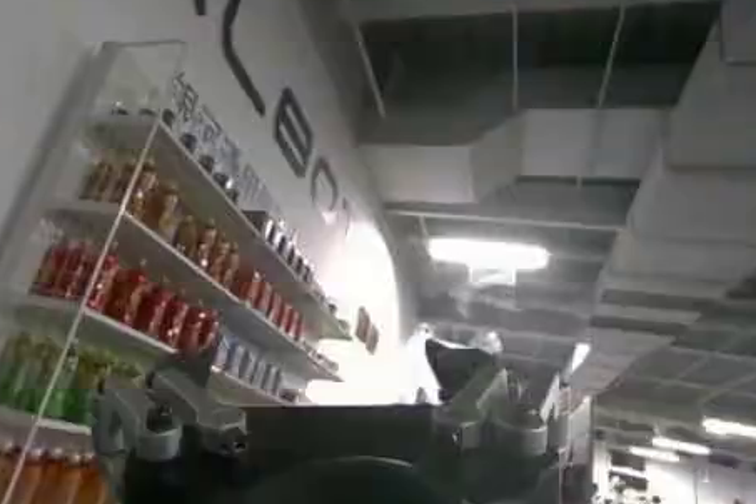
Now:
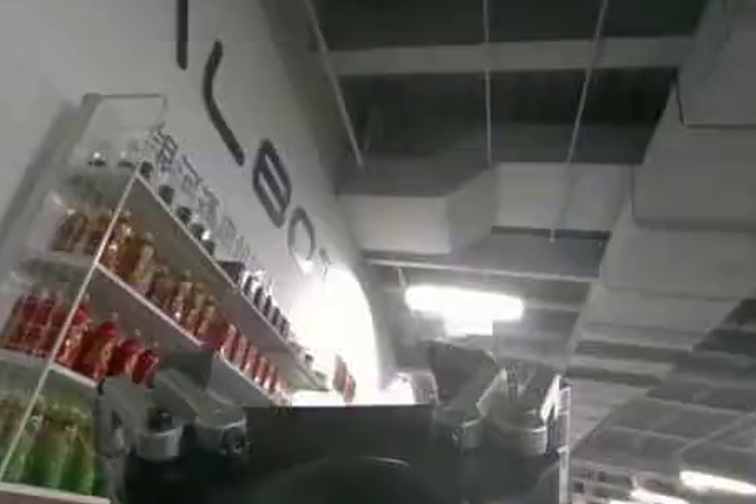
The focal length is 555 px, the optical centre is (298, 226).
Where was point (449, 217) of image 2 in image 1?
[473, 166]
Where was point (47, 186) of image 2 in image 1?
[72, 134]
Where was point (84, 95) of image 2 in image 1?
[103, 44]
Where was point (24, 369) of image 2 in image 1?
[57, 314]
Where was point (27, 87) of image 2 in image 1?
[47, 36]
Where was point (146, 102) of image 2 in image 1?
[165, 49]
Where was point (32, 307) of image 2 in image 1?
[62, 256]
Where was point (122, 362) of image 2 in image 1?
[152, 308]
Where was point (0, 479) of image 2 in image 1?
[41, 416]
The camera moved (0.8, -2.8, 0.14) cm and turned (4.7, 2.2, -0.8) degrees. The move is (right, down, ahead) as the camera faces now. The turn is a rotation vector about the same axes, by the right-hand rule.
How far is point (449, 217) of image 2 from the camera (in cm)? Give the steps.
In image 1: (473, 166)
Lens distortion: small
Without the rotation = (473, 166) rotated by (-4.7, -2.2, 0.8) degrees = (449, 214)
Disparity in y = 214 - 217 = -3 px, too small to triangulate
Depth ≈ 527.9 cm
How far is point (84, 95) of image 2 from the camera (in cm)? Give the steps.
In image 1: (103, 44)
Lens distortion: small
Without the rotation = (103, 44) rotated by (-4.7, -2.2, 0.8) degrees = (86, 88)
Disparity in y = 88 - 95 = -7 px, too small to triangulate
Depth ≈ 204.8 cm
